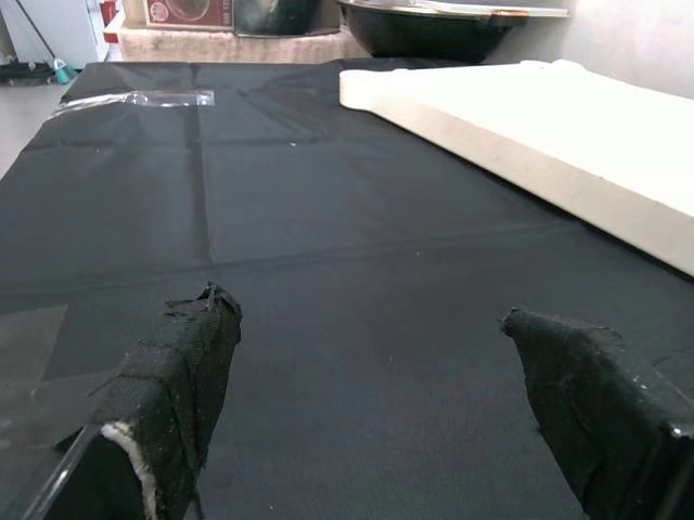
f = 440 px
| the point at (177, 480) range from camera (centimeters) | 6.9 |
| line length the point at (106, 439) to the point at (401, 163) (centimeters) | 36.2 |
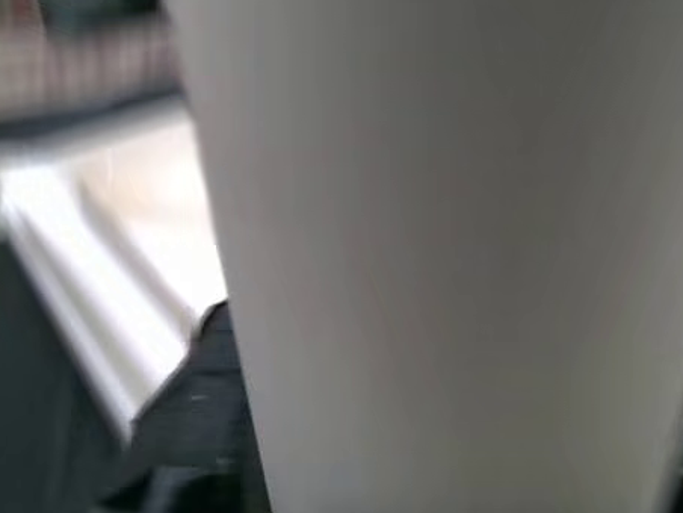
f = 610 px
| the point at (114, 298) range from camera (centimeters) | 34.0 |
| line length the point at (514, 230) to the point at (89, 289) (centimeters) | 33.2 |
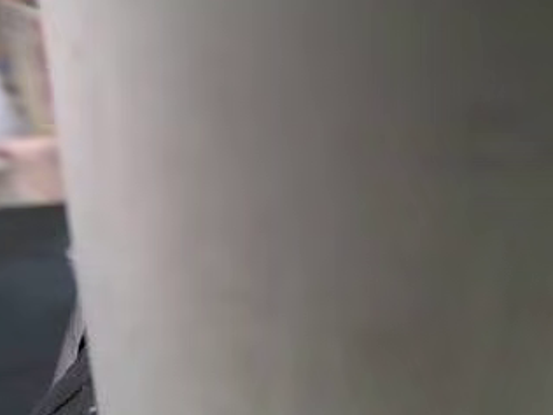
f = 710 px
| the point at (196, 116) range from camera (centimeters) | 4.8 |
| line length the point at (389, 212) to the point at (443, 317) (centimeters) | 0.9 |
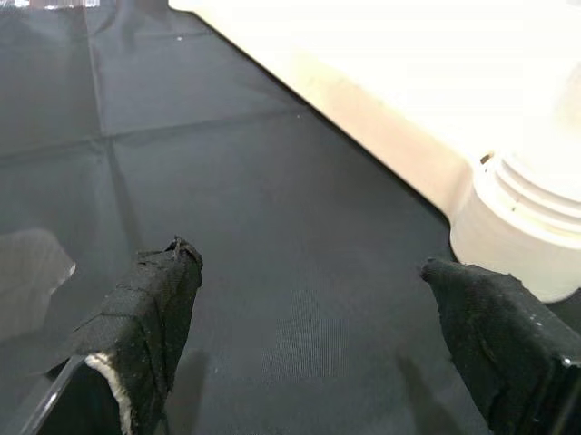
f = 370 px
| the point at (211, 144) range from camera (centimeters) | 25.0 |
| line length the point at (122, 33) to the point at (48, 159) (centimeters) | 21.8 |
